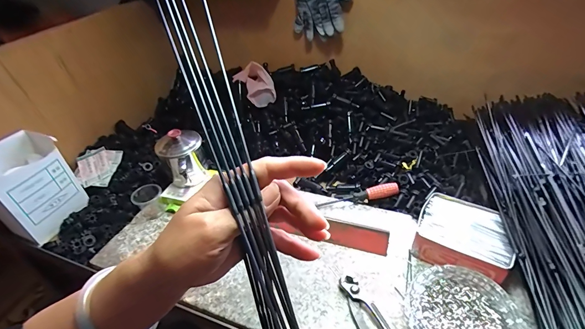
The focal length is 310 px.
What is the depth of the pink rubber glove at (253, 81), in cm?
80.3
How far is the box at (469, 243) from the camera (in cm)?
45.9
